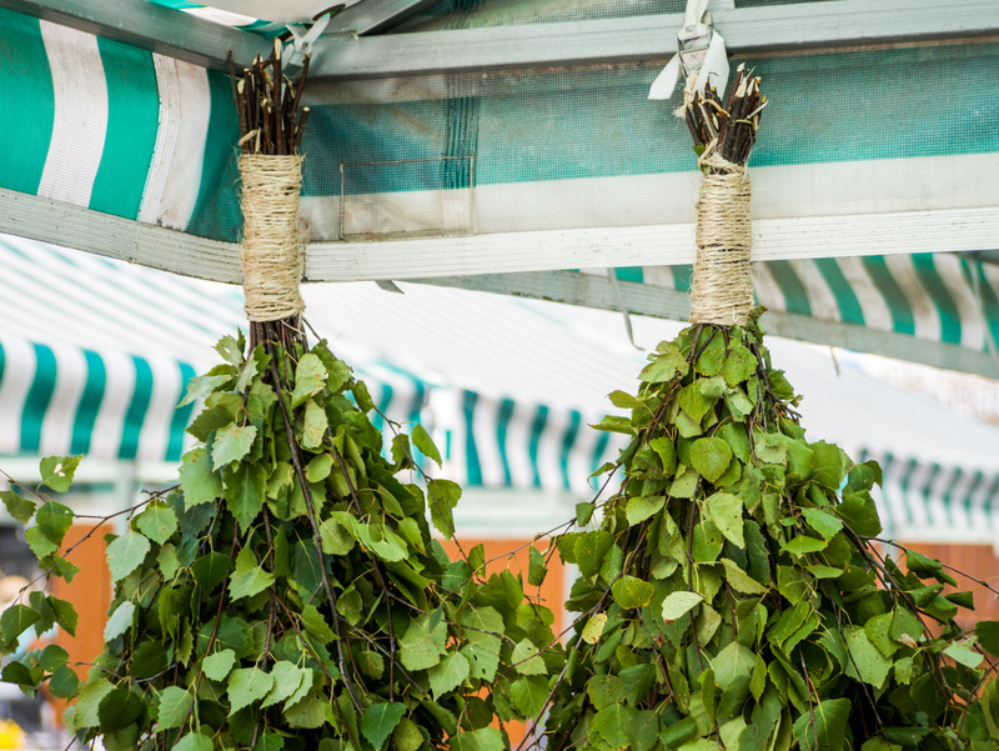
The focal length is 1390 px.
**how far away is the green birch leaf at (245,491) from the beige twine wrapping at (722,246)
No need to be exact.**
A straight line from the beige twine wrapping at (722,246) to the green birch leaf at (245,491) would be 39 centimetres long.

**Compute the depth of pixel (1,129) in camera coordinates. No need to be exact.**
Pixel (1,129) sits 105 centimetres from the camera.

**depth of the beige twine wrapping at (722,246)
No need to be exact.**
The beige twine wrapping at (722,246) has a depth from the camera of 102 centimetres.

